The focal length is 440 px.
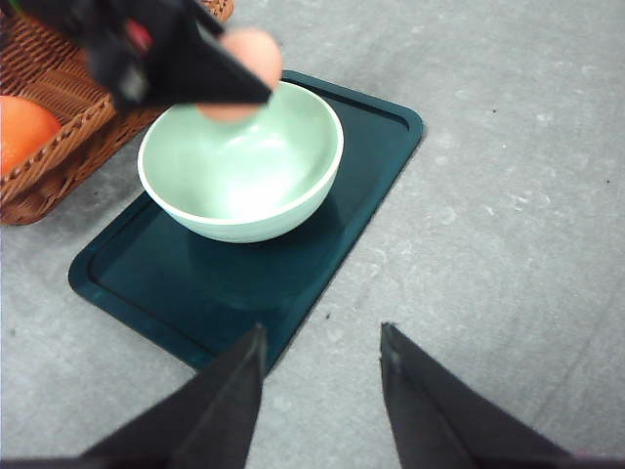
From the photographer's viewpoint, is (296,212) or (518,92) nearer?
(296,212)

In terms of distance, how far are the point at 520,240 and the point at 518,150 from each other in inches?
3.51

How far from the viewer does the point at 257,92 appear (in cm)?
23.8

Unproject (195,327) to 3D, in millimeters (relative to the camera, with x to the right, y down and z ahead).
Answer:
(-79, 60, 281)

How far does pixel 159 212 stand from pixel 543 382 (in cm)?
28.2

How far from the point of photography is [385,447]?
0.789 feet

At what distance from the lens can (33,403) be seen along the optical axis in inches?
10.31

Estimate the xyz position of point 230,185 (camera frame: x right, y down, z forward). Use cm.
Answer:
(-6.8, -3.6, 33.3)

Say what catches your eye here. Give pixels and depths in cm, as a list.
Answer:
- tray (332, 255): 30.5 cm
- egg (257, 53): 24.3 cm
- bowl (245, 166): 33.8 cm

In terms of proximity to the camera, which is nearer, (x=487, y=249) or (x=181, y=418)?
(x=181, y=418)

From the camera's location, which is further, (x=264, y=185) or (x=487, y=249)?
(x=264, y=185)

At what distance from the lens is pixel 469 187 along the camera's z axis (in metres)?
0.34

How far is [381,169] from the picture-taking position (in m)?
0.35

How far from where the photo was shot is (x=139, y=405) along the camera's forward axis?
10.17 inches

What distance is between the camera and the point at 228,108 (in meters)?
0.25

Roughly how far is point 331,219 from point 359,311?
0.07m

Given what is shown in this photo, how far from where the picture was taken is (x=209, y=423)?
78mm

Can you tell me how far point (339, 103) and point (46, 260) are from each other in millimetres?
267
